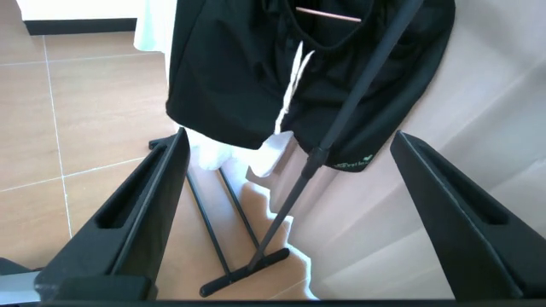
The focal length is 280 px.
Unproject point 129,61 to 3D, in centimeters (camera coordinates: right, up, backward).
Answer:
(-86.0, 56.1, -166.3)

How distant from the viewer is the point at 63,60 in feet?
5.103

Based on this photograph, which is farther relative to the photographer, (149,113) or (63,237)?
(149,113)

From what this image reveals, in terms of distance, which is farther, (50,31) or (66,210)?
(50,31)

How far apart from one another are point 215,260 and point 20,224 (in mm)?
746

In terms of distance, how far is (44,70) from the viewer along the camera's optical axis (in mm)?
1483

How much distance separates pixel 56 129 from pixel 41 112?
138 mm

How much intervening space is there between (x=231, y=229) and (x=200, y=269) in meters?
0.215

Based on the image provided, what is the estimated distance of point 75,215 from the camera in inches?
42.87

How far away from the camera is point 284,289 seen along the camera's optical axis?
46.03 inches

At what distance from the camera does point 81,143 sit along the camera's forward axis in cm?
128.2

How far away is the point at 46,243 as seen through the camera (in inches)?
39.57

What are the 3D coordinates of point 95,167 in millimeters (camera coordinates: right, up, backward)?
(-785, -63, -1229)

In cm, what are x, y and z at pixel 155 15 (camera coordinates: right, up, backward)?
(-29.5, 35.5, -70.1)

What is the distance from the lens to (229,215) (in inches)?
51.18

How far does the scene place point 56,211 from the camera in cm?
107.8

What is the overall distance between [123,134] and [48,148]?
1.023ft

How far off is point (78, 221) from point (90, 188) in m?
0.147

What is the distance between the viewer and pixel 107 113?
141.1cm

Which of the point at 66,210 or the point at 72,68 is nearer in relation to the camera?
the point at 66,210

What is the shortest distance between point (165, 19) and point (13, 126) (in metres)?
1.090
